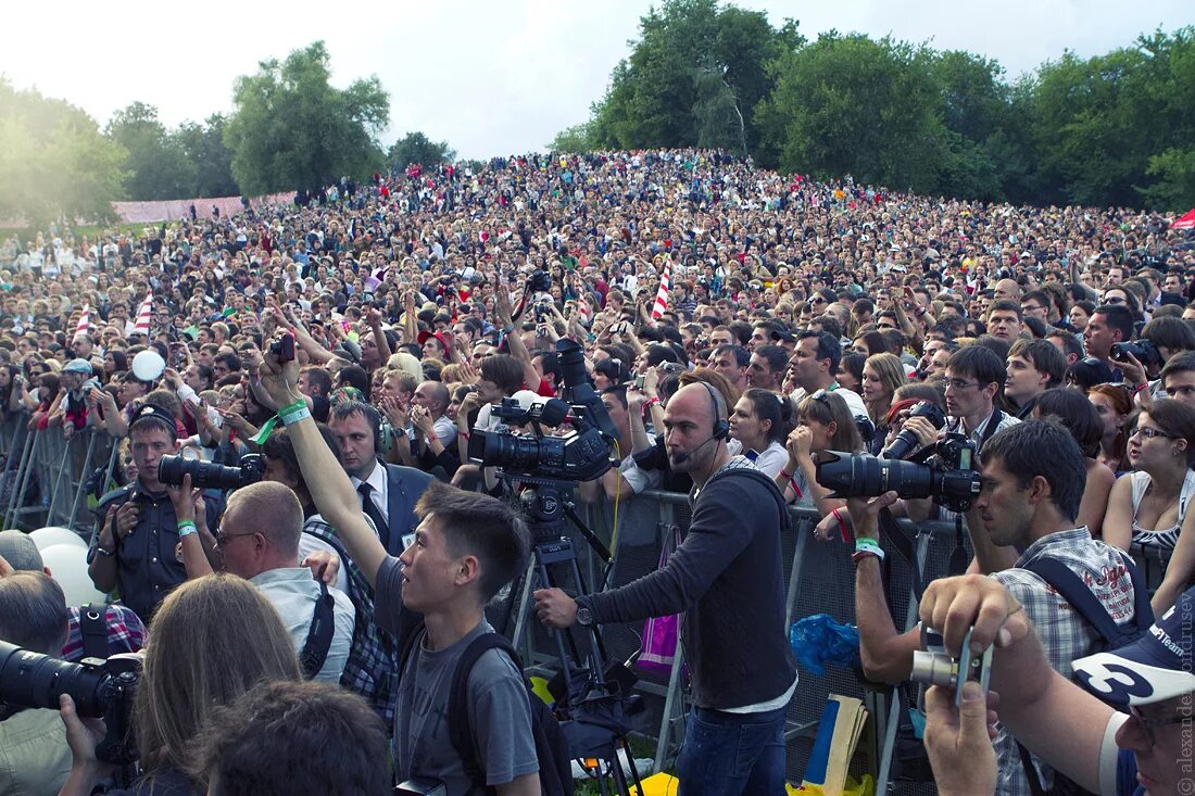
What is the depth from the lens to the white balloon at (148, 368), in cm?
999.2
